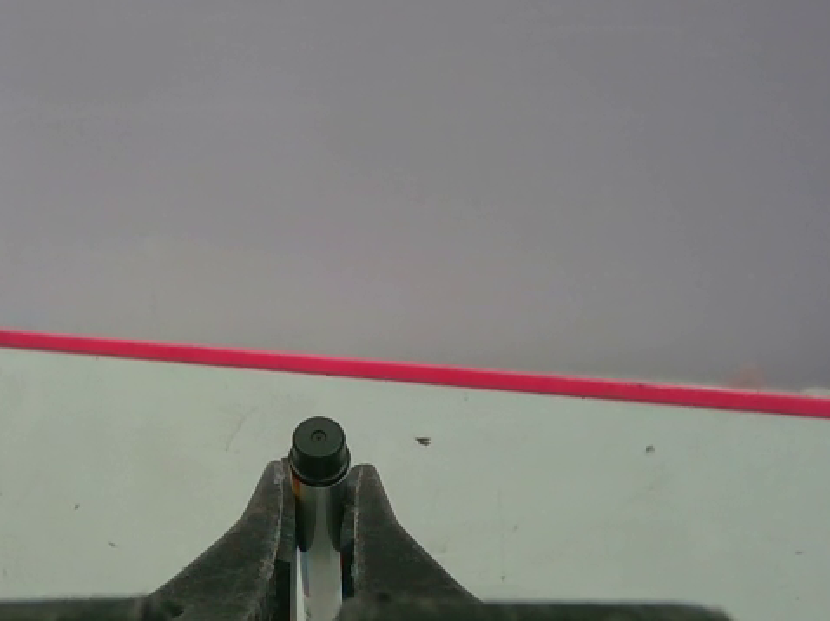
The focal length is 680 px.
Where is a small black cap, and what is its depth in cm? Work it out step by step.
Pixel: (322, 457)
Edge pixels: (320, 417), (320, 484)
Apparent span = 484 - 417 = 67 px
Real span ~ 1.2 cm
Distance = focal length * real span / apparent span = 680 * 1.2 / 67 = 12.2 cm
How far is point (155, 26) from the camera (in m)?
0.497
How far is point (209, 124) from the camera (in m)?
0.536
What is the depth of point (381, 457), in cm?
21.8
